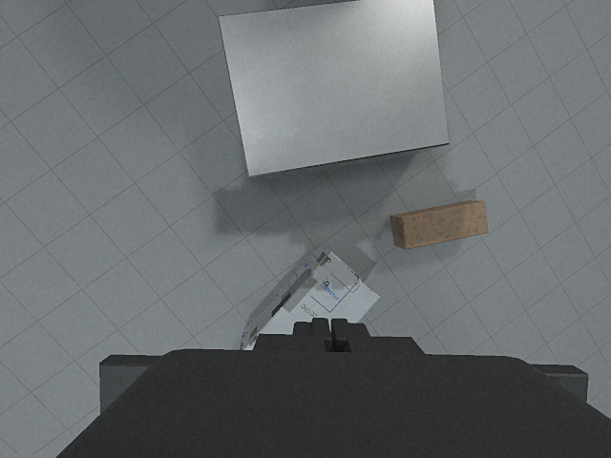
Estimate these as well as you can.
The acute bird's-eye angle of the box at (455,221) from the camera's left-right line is 10 degrees.
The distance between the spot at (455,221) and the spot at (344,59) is 116 millimeters.
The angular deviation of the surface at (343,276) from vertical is 90 degrees.
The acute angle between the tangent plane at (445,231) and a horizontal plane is 0 degrees.
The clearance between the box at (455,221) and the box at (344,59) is 37 millimeters.
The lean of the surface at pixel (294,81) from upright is 90 degrees.
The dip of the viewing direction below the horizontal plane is 81 degrees.
